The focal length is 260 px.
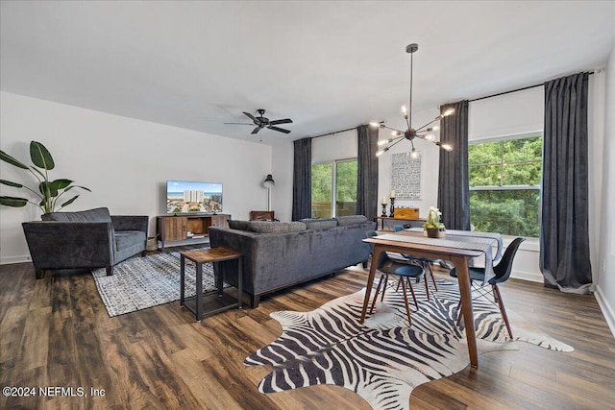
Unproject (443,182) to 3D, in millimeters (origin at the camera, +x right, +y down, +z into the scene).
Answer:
(2224, -361, 4246)

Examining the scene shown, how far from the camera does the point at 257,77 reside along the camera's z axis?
338cm

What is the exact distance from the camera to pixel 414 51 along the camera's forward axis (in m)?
2.73

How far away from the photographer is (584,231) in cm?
316

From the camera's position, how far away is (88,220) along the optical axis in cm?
406

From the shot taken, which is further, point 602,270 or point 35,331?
point 602,270

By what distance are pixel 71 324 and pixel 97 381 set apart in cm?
103

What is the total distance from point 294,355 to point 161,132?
549 centimetres

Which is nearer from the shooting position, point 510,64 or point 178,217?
point 510,64

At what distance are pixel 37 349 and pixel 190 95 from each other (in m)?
3.47

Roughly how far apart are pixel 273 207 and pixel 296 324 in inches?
217

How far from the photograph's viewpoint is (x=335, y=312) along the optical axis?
255 cm

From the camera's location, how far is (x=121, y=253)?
3.87 m

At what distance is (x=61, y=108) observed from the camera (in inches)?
176

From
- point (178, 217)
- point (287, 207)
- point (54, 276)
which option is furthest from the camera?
point (287, 207)

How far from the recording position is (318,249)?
3.22m

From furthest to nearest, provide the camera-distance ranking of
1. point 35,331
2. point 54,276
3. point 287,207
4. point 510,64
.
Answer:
point 287,207, point 54,276, point 510,64, point 35,331

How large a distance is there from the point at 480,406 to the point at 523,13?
9.74ft

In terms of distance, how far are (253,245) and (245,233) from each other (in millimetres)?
213

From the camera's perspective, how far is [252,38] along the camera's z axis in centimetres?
257

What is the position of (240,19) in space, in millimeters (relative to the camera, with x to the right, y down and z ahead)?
(-592, -1643, 2301)

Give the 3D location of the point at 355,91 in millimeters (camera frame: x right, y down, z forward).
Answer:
(702, -1674, 3834)

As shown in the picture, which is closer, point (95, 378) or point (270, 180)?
point (95, 378)
